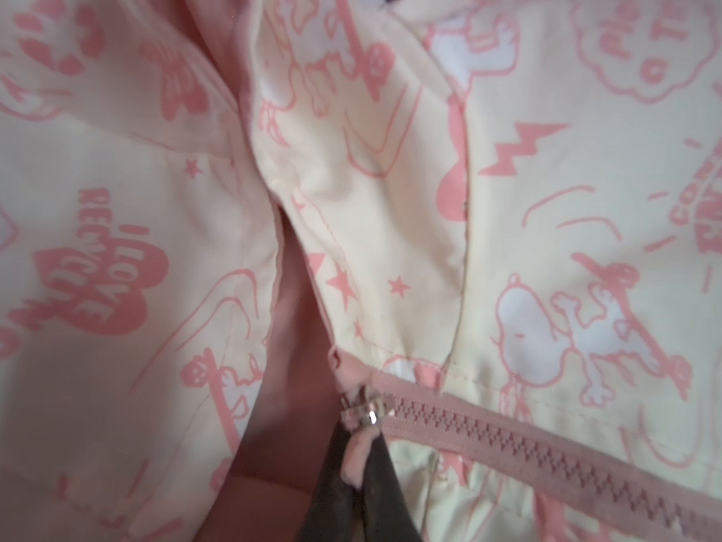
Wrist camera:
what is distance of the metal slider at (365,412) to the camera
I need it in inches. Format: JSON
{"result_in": 3.5}
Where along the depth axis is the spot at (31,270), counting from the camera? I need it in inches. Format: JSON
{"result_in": 4.0}
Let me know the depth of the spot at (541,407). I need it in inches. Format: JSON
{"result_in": 3.5}
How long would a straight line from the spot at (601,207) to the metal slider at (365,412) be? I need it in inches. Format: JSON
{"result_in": 3.5}
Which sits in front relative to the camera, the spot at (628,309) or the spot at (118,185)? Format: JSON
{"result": "spot at (628,309)"}
